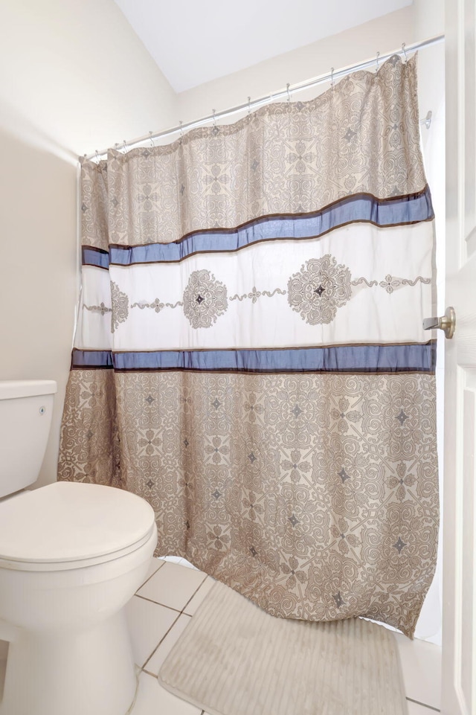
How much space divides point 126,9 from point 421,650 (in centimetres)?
291

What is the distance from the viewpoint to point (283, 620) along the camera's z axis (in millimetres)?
1052

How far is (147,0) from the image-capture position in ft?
5.01

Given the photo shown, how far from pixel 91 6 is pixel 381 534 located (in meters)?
2.47

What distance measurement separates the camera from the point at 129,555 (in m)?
0.69

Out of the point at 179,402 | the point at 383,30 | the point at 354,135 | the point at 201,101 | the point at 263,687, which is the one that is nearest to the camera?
the point at 263,687

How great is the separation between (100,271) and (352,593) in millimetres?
1577

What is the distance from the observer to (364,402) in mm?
1021

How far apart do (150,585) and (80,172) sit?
1.75 m

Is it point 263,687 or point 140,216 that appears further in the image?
point 140,216

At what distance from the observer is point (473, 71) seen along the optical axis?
0.53m

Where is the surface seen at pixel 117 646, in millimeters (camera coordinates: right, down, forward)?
(-306, 732, 801)

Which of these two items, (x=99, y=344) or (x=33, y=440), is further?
(x=99, y=344)

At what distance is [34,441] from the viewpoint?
1096 millimetres

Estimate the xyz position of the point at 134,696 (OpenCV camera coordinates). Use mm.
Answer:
(-267, 878, 818)

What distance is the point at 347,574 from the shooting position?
1.03m

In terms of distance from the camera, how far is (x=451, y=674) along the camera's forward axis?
61 cm

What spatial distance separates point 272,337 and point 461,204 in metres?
0.66

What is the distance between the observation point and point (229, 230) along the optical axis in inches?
48.6

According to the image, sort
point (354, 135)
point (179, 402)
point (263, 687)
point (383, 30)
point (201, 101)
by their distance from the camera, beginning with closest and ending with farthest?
point (263, 687)
point (354, 135)
point (179, 402)
point (383, 30)
point (201, 101)

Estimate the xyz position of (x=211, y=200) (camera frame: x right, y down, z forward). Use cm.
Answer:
(-10, -62, 125)

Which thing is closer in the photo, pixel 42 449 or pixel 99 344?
pixel 42 449

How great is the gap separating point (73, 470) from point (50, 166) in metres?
1.26
